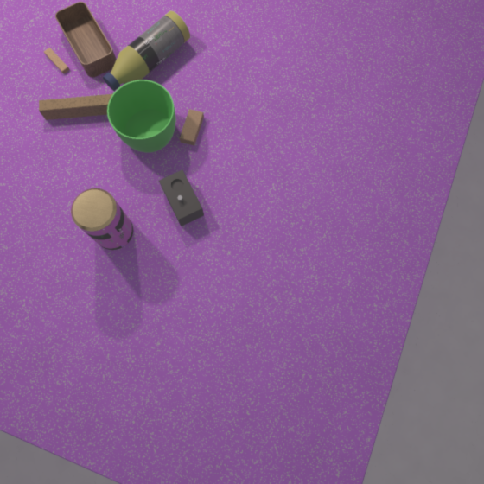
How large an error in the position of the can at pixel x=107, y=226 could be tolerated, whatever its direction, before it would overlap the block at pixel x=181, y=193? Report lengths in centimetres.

7.2

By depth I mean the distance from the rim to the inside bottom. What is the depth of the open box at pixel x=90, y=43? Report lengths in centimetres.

3.7

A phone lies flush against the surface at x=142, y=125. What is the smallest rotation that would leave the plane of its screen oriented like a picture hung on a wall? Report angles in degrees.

90

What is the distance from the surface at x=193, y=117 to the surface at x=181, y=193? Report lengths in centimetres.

15.4

